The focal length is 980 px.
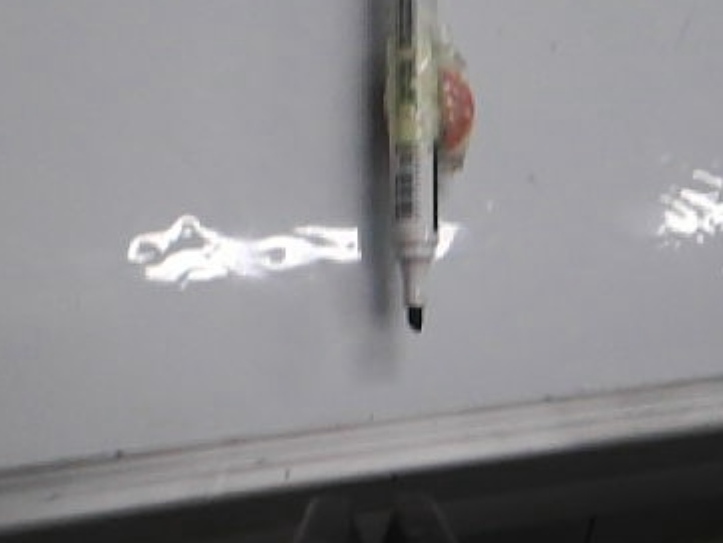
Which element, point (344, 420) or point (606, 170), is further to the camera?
point (606, 170)

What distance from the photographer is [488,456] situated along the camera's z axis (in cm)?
31.3

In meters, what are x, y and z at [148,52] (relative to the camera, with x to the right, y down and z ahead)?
(-0.063, -0.065, 0.295)

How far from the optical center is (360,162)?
310 millimetres

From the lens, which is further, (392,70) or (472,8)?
(472,8)

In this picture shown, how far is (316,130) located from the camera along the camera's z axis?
1.008ft

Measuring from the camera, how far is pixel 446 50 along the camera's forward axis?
1.001ft

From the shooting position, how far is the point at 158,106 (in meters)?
0.295

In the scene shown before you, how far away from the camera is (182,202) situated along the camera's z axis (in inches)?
11.63

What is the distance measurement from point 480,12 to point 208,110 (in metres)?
0.095

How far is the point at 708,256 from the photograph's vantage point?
1.120 feet

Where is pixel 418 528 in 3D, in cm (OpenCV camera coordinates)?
(0.6, 2.7, 10.2)

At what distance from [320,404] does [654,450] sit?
0.118 meters

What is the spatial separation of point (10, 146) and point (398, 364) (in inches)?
5.19

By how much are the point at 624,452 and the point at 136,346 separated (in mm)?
164

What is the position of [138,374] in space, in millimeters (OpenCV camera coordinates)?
(-65, 30, 290)

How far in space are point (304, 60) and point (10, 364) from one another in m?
0.125

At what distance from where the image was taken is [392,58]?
296mm

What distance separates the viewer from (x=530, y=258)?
0.323 m

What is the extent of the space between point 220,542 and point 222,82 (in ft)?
0.462

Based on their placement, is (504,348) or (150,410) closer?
(150,410)
